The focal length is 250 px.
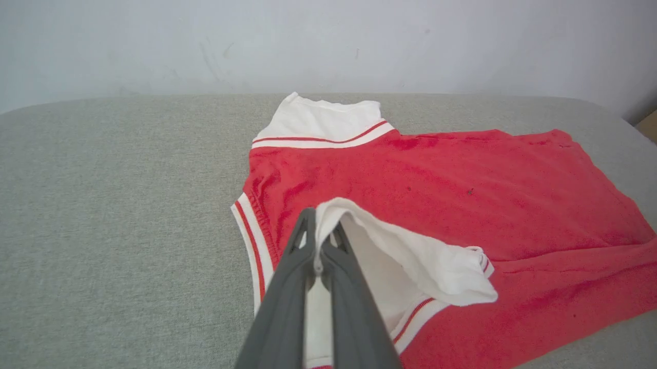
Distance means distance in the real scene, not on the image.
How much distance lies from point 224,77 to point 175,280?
0.40m

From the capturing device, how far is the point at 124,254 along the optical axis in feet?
0.61

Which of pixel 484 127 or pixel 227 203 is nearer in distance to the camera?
pixel 227 203

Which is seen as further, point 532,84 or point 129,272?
point 532,84

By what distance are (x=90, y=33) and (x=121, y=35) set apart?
4.3 cm

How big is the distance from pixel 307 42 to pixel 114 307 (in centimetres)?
44.0

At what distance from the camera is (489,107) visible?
1.222ft

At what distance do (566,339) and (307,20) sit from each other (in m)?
0.50

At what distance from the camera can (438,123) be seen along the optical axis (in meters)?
0.33

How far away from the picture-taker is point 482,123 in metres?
0.34

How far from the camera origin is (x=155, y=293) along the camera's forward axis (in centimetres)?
17.3

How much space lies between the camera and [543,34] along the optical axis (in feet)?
1.58

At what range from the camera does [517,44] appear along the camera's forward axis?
0.49 m

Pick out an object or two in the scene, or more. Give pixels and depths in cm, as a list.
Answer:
- pale wall [329,46]: 43.9 cm

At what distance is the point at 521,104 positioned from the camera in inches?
15.53

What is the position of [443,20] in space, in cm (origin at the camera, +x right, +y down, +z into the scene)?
(20.2, -30.8, 43.2)

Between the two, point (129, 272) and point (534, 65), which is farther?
point (534, 65)

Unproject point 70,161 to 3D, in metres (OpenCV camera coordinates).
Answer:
(-0.251, -0.033, 0.234)
